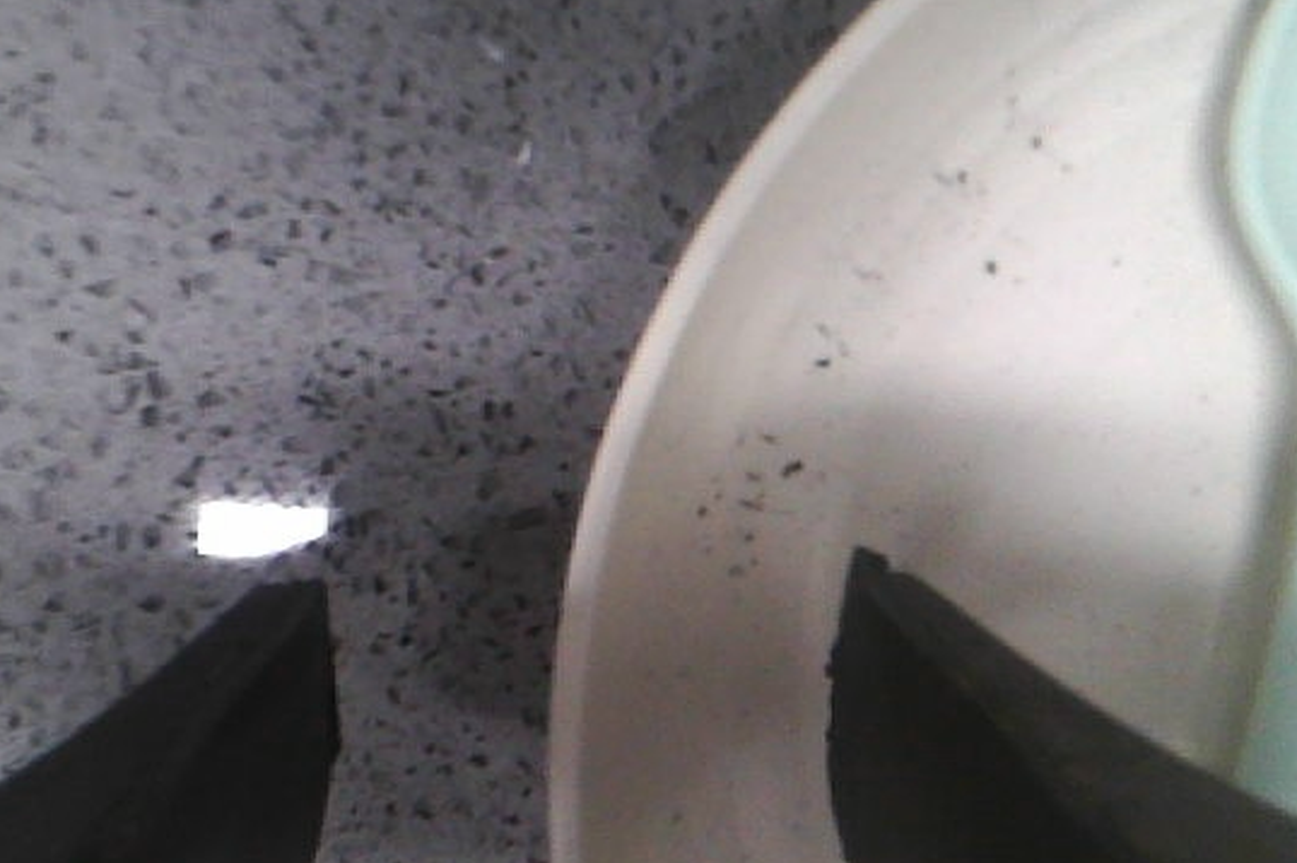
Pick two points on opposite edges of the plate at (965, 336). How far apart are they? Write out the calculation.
Actual span ≈ 7.7 cm
Edges: (617, 410), (1293, 456)
Span in pixels = √((1293 − 617)² + (456 − 410)²) = 678 px
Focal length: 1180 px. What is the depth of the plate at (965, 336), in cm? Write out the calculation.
Distance = focal length × actual span ÷ span in pixels = 1180 × 7.7 ÷ 678 = 13.4 cm
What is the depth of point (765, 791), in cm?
13.4
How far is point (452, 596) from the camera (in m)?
0.138
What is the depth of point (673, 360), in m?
0.126
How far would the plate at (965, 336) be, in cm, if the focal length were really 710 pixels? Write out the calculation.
Distance = focal length × actual span ÷ span in pixels = 710 × 7.7 ÷ 678 = 8.1 cm
